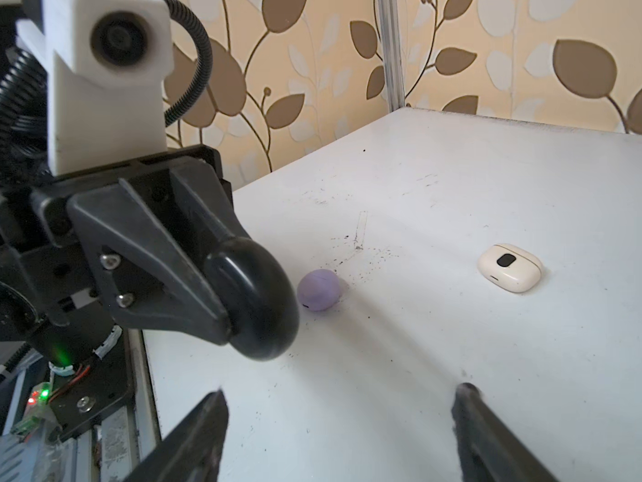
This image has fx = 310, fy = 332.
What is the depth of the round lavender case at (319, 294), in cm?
34.1
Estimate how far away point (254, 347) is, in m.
0.115
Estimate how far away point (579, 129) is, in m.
0.521
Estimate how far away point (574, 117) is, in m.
0.552
